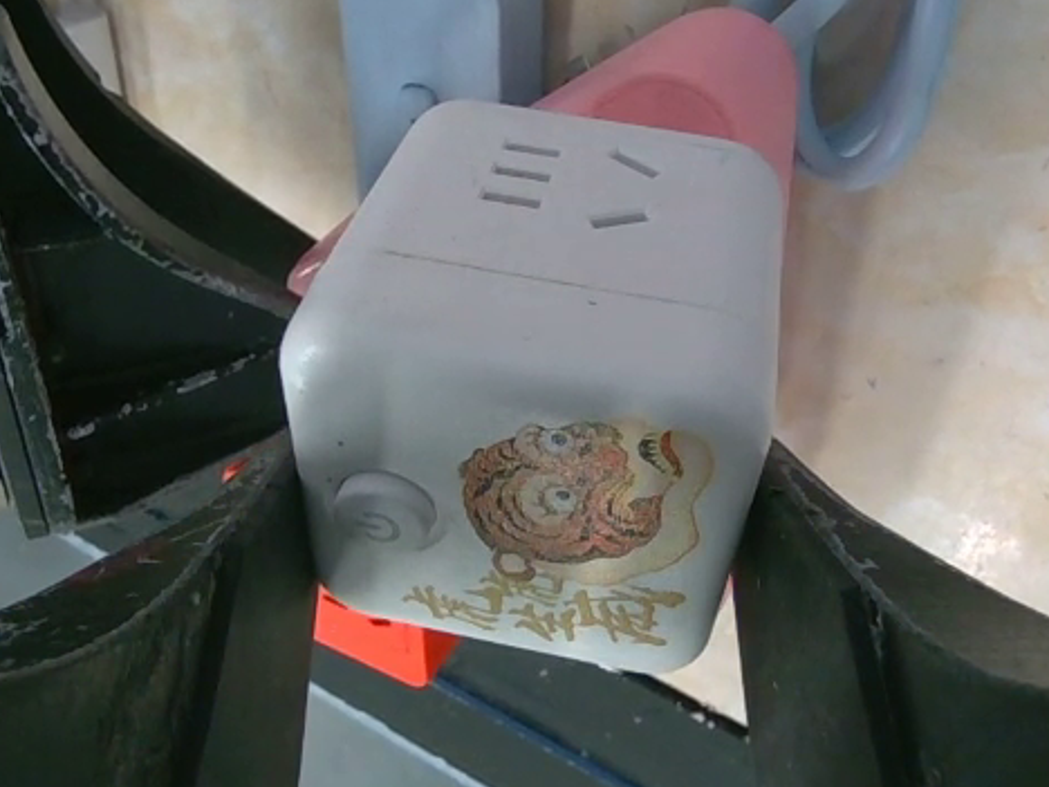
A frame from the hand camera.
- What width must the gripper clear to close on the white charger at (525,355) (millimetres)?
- 54 mm
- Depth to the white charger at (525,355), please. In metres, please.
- 0.105 m
